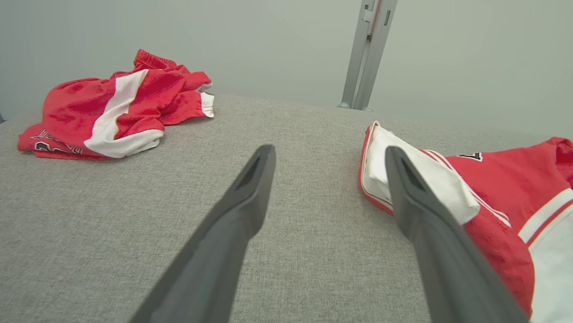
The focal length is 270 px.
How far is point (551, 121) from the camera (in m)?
0.85
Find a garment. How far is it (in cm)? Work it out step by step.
Position in the image: (109, 115)
Edges: (27, 150), (204, 73)
Size in the image = sqrt((204 - 27)^2 + (150 - 73)^2) = 193 px
Actual size ≈ 22.4 cm
Depth = focal length * actual size / size in the image = 270 * 22.4 / 193 = 31.3 cm
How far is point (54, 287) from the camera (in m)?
0.17
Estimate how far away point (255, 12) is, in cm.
64.7
